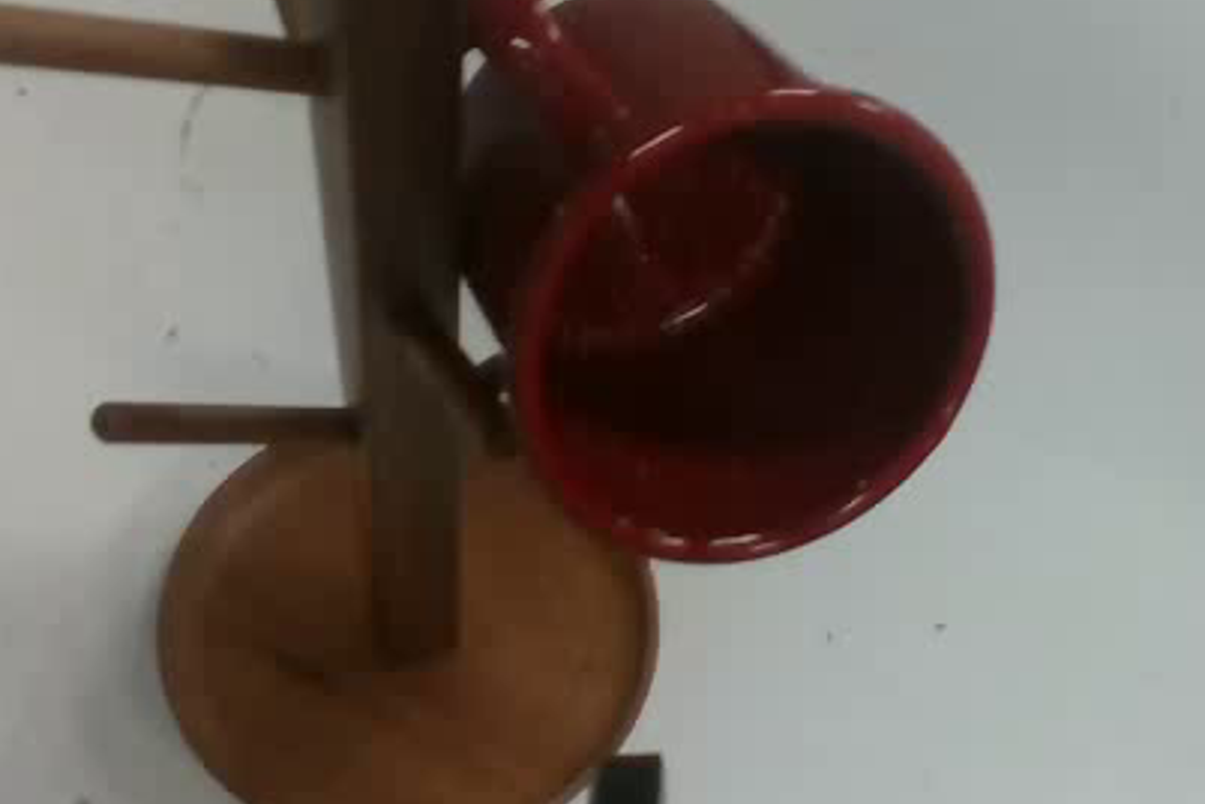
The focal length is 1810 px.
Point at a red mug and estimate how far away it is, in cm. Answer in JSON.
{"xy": [732, 268], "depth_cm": 43.0}
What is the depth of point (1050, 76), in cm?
71.9
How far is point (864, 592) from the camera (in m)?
0.600
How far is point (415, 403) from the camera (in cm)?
41.6
